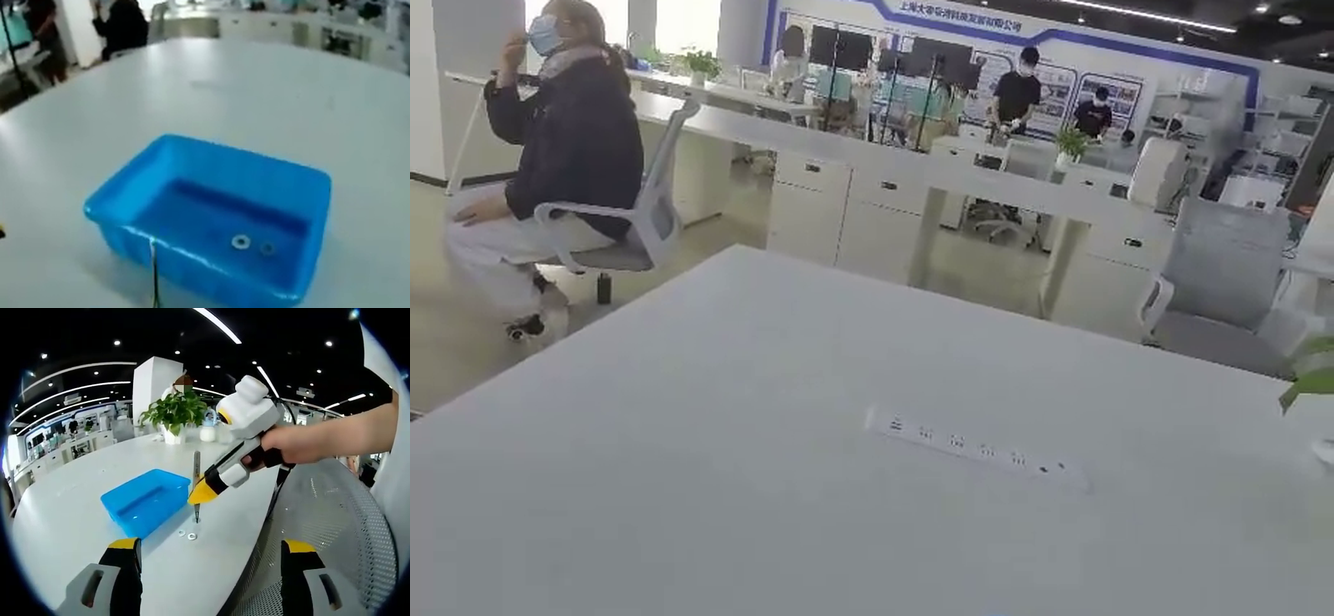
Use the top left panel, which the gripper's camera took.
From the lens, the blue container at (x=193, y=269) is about 6.2 inches away.
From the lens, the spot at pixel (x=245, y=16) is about 91.5 inches away.
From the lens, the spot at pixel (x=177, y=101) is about 19.1 inches away.
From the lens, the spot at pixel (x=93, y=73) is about 29.7 inches away.
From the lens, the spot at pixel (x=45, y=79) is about 76.9 inches away.
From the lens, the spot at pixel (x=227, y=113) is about 17.0 inches away.
